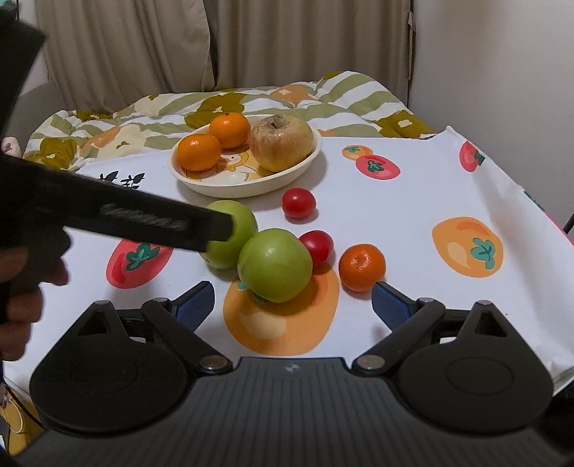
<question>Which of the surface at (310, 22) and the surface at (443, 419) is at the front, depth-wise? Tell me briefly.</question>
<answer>The surface at (443, 419) is closer.</answer>
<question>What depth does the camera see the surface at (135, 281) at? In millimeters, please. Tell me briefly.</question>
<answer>It's roughly 213 millimetres from the lens.</answer>
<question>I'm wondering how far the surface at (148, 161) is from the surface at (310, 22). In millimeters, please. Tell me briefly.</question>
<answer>Just about 1154 millimetres.</answer>
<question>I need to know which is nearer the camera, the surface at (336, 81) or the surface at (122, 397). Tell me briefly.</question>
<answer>That would be the surface at (122, 397).</answer>
